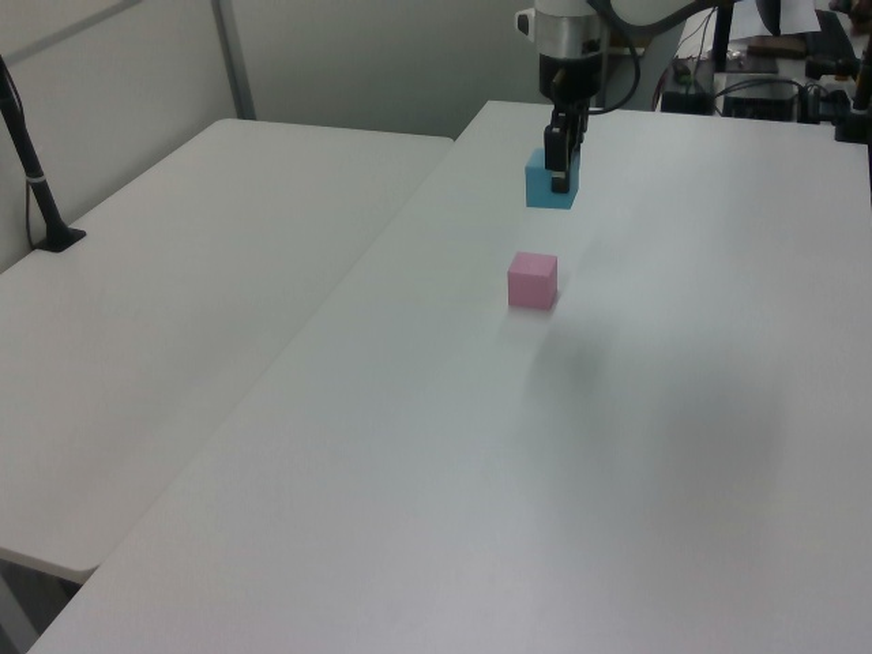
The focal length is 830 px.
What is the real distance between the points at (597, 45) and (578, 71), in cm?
3.5
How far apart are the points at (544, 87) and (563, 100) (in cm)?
2.9
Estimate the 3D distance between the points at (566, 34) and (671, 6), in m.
0.15
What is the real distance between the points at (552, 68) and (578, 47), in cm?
4.3
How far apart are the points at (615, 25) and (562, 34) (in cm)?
10.8
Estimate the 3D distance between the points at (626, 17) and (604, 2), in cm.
2.7
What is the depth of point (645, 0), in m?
0.81
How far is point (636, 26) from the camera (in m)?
0.83
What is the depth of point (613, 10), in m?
0.83
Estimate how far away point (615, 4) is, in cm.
82.3
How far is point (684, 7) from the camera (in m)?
0.81
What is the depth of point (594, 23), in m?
0.94
